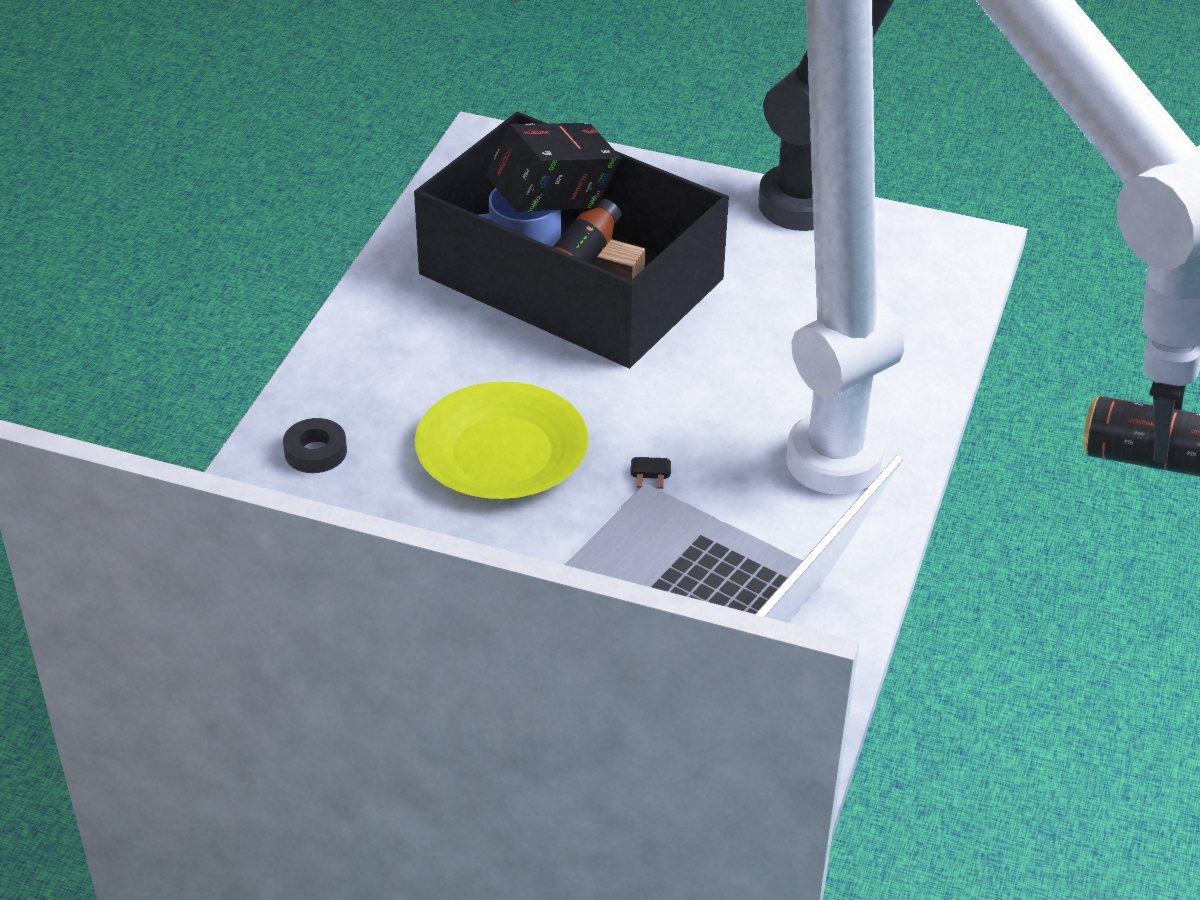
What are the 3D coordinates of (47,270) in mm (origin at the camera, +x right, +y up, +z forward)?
(-1034, 336, 3891)

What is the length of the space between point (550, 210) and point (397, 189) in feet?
5.539

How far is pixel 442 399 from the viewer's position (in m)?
2.265

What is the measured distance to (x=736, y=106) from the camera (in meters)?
4.321

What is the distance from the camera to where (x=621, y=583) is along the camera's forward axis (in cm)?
164.4

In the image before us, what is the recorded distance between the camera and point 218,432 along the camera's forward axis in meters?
3.567

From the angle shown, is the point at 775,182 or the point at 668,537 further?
the point at 775,182

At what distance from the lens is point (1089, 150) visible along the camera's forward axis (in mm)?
4217

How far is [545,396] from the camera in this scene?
2.274 m

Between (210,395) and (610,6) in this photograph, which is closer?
(210,395)

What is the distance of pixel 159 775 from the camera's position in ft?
6.641

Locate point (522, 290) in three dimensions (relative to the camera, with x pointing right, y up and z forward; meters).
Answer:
(-0.088, 0.182, 2.368)

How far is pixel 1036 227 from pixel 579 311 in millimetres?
1921

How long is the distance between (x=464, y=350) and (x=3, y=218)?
195.6 cm

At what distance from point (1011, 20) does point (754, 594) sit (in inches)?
25.72

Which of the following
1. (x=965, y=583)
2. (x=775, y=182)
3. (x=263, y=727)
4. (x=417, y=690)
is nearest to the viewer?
(x=417, y=690)

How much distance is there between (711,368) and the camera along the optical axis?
234.0cm
